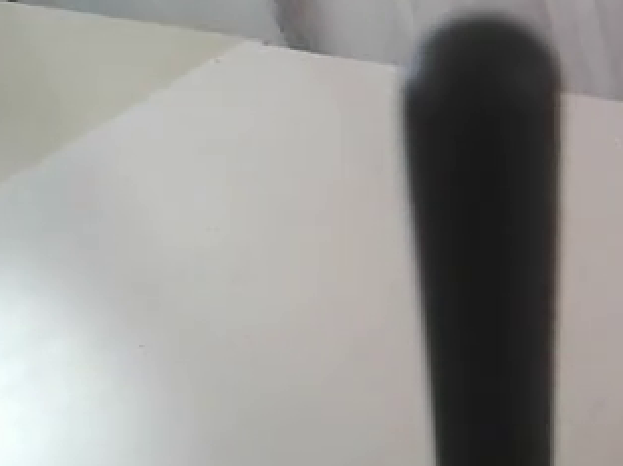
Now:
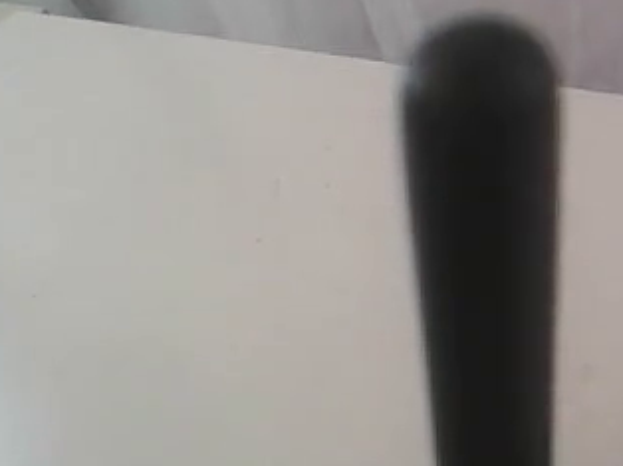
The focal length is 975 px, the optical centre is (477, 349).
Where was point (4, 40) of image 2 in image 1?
[228, 66]
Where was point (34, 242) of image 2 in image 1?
[237, 234]
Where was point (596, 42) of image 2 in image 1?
out of view
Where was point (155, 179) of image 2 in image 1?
[350, 186]
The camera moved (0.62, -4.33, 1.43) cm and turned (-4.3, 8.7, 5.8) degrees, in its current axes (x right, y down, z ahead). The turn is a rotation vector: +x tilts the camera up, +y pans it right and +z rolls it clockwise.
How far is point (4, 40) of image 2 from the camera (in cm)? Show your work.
Same point in image 1: (228, 66)
Lens distortion: small
Without the rotation = (228, 66) rotated by (4.3, -8.7, -5.8) degrees = (20, 3)
Parallax in y = 3 - 40 = -37 px
Pixels from centre = 3 - 349 = -346 px
Depth = (focal length × move down - pixels from centre × move ahead) / parallax = (975 × (-4.33) - (-346) × 1.43) / (-37) = (-4221.75 - (-494.78)) / (-37) = -3726.97 / (-37) = 100.7 cm
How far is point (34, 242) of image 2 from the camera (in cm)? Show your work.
Same point in image 1: (237, 234)
Lens distortion: small
Without the rotation = (237, 234) rotated by (4.3, -8.7, -5.8) degrees = (54, 185)
Parallax in y = 185 - 242 = -57 px
Pixels from centre = 185 - 349 = -164 px
Depth = (focal length × move down - pixels from centre × move ahead) / parallax = (975 × (-4.33) - (-164) × 1.43) / (-57) = (-4221.75 - (-234.52)) / (-57) = -3987.23 / (-57) = 70.0 cm
